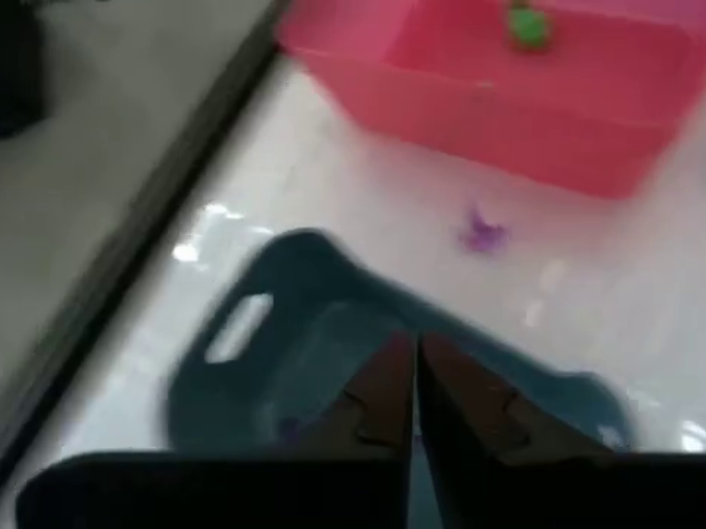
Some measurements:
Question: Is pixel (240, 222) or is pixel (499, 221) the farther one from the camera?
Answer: pixel (240, 222)

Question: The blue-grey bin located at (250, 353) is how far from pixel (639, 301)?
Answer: approx. 17.0 centimetres

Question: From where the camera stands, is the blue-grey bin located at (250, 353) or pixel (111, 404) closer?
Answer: the blue-grey bin located at (250, 353)

